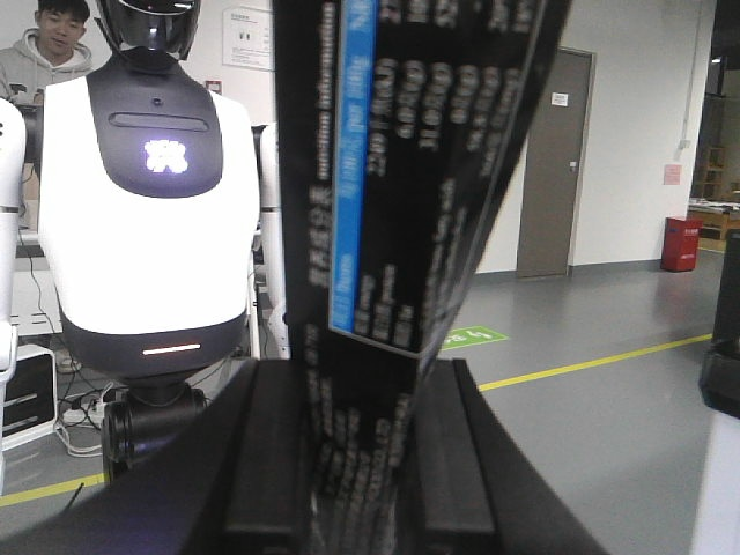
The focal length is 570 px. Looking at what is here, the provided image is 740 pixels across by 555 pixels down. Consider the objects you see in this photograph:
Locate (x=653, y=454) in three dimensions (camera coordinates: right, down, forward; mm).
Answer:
(1126, 767, 2179)

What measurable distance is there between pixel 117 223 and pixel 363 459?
2.439 ft

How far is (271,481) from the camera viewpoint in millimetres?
81

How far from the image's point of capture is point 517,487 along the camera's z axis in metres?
0.077

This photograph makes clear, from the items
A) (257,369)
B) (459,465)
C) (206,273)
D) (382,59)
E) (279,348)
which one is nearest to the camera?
(382,59)

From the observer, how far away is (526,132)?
66 mm

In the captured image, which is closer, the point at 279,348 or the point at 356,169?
the point at 356,169

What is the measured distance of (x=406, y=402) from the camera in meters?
0.081

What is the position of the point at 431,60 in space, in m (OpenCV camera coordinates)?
(0.008, -0.020, 0.058)

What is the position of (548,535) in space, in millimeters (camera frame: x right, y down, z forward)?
(23, 34, 69)

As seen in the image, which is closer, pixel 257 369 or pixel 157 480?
pixel 157 480

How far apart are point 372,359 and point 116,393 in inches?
38.03

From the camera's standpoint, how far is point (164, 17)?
0.801 meters

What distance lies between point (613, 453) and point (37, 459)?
82.05 inches

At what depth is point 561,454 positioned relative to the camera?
2.155 m

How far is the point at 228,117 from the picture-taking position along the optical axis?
0.876 metres

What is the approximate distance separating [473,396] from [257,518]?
1.65 inches

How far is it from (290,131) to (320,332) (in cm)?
2.9

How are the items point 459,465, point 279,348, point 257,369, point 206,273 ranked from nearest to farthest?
point 459,465, point 257,369, point 206,273, point 279,348

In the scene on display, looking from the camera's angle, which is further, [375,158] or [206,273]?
[206,273]

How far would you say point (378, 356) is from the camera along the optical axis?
0.254 feet

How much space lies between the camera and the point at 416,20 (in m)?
0.057

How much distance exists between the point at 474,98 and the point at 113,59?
35.29 inches
